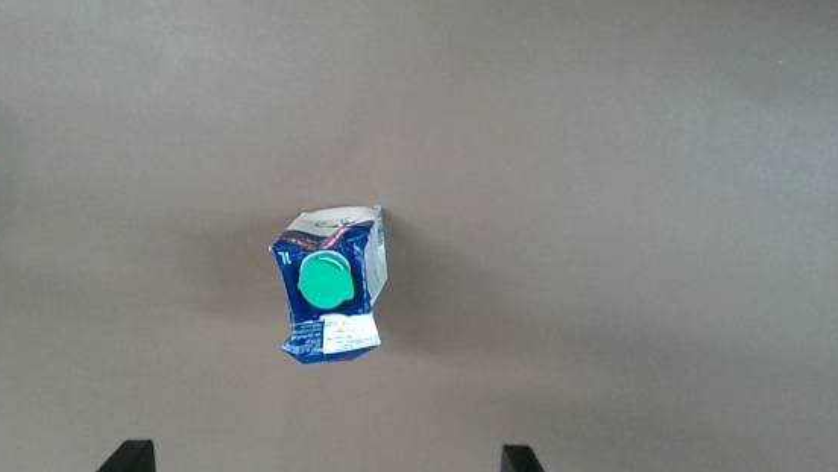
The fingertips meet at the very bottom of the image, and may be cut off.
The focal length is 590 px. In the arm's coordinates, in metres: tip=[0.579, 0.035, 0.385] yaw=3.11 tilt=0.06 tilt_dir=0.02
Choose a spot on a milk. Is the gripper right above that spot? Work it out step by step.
Milk: at (327, 289)
Where the gripper would land: (371, 306)
Gap right in the picture ≈ -0.025 m
Gap up in the picture ≈ 0.012 m
Picture right, in the arm's axes = (cos(yaw), sin(yaw)) = (cos(3.11), sin(3.11)) = (-1.000, 0.032)
Picture up, in the arm's axes = (-sin(yaw), cos(yaw)) = (-0.032, -1.000)
Move = gap right * picture right + gap up * picture up = -0.025 * (-1.000, 0.032) + 0.012 * (-0.032, -1.000) = (0.025, -0.013) m
Target = tip + move = (0.579, 0.035) + (0.025, -0.013) = (0.604, 0.022) m
Length of the move = sqrt(0.025^2 + (-0.013)^2) = 0.028 m
Lined up (within 0.02 m)? 0.028 >= 0.02, so no
